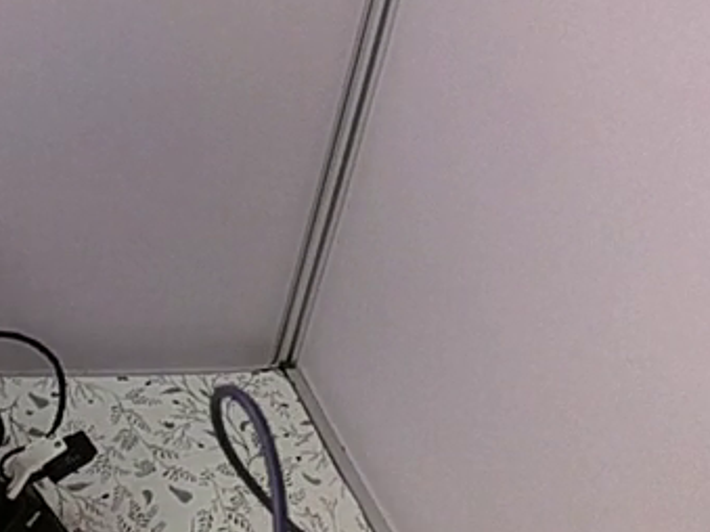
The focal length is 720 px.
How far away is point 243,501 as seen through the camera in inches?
31.20

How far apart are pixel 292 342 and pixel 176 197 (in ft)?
1.02

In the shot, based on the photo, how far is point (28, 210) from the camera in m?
0.81

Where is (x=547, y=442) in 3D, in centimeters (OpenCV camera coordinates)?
(17.6, 15.9, 62.0)

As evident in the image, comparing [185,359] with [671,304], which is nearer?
[671,304]

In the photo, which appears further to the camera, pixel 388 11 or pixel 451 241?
pixel 388 11

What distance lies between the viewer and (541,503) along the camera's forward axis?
2.040ft

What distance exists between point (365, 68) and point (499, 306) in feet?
1.24

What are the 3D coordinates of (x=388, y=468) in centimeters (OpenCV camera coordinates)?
(4.4, 24.7, 85.3)

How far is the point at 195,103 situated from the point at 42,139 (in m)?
0.19

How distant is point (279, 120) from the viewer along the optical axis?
35.51 inches

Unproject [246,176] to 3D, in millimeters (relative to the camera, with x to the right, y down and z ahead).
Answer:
(-142, -117, 923)

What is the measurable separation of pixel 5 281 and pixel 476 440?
0.61 metres

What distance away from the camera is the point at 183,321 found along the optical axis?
1.00m

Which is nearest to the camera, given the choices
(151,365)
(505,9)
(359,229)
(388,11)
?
(505,9)

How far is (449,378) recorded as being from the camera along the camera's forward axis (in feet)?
2.47

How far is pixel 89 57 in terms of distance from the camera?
0.76 m

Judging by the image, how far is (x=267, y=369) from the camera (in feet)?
3.48

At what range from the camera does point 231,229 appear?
953mm

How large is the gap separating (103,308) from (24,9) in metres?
0.42

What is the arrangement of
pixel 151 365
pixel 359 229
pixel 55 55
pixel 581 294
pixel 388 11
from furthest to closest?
pixel 151 365 > pixel 359 229 > pixel 388 11 > pixel 55 55 > pixel 581 294

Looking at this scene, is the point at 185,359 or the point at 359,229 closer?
the point at 359,229

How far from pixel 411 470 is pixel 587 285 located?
33.4cm
